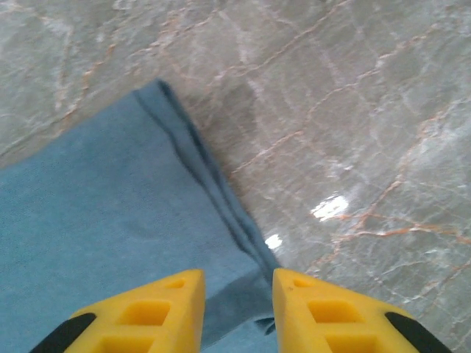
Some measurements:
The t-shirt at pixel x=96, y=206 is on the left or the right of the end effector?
I'm going with left.
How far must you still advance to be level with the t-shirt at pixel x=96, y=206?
5.0 cm more.
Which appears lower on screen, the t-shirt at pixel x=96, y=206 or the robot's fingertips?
In the photo, the robot's fingertips appear lower than the t-shirt at pixel x=96, y=206.
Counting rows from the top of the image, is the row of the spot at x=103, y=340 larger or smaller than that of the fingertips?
The row number is larger for the spot at x=103, y=340.
